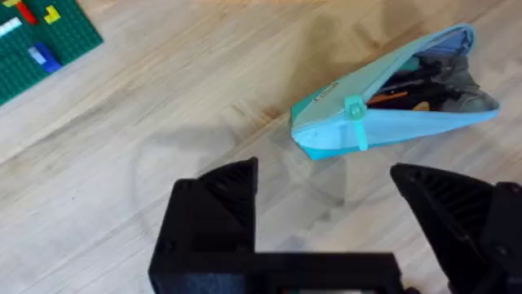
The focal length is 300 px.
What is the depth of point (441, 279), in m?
0.406
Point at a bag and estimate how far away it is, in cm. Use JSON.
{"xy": [338, 127], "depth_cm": 31.8}
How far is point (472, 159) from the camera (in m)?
0.419
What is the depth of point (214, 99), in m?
0.378
